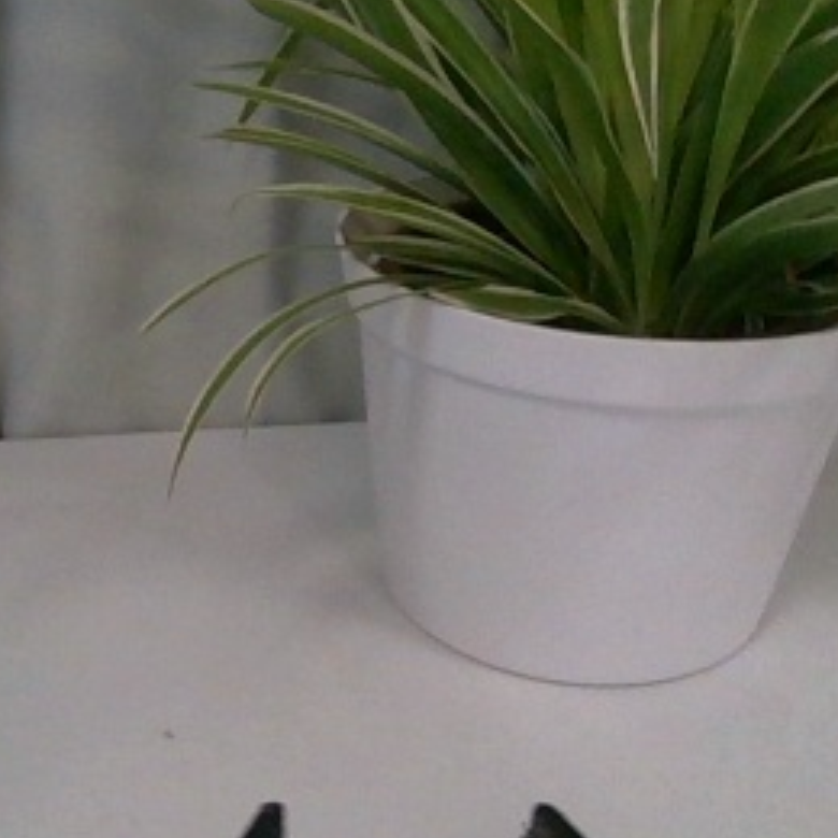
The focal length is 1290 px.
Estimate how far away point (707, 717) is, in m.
0.418
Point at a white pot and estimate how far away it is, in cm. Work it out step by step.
Location: (588, 494)
Endpoints: (376, 485), (807, 500)
Apparent span = √((807 − 376)² + (500 − 485)²) = 431 px
Physical span ≈ 13.9 cm
Depth = focal length × physical span ÷ apparent span = 1290 × 13.9 ÷ 431 = 41.6 cm
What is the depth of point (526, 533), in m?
0.400
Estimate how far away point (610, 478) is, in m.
0.378
